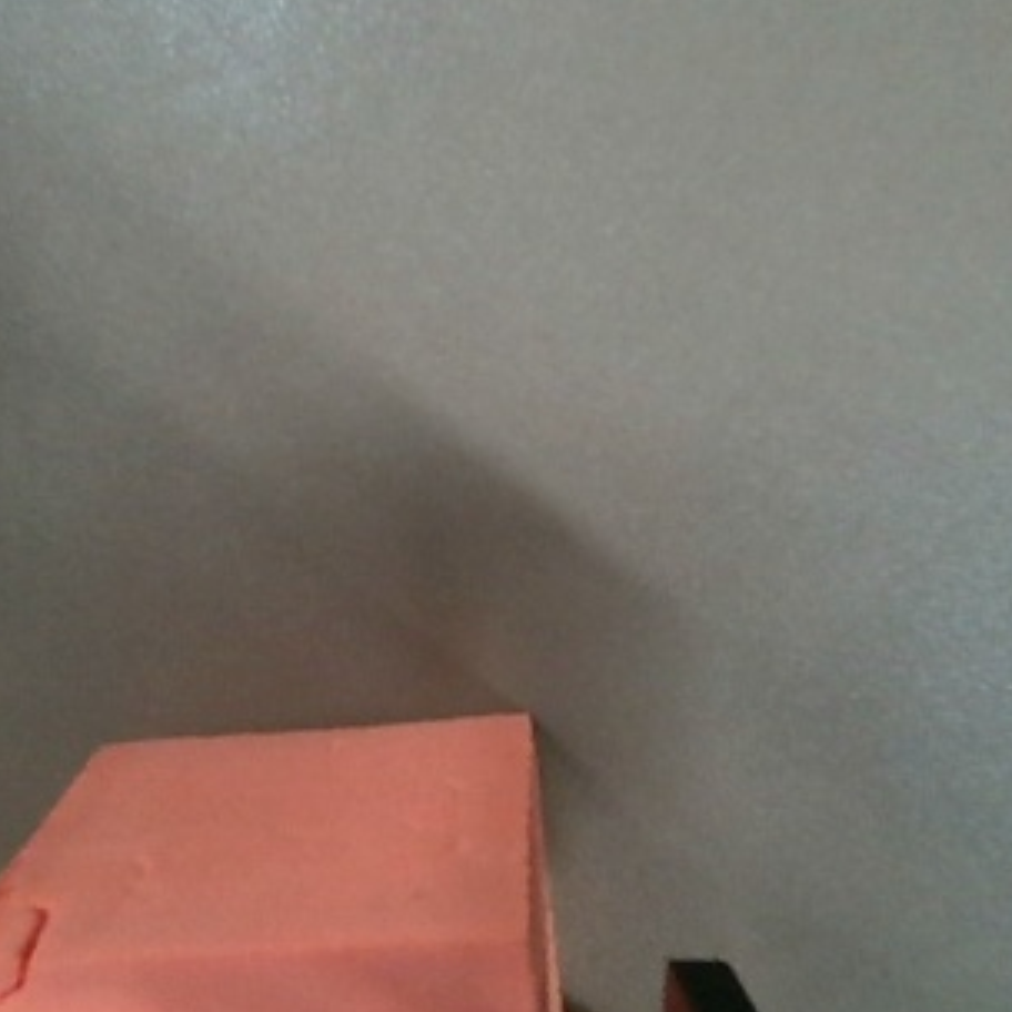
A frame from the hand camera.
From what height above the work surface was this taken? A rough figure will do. Approx. 171 mm.
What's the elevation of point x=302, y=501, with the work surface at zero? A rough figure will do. Approx. 0 mm.
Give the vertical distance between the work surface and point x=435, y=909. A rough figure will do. Approx. 53 mm.
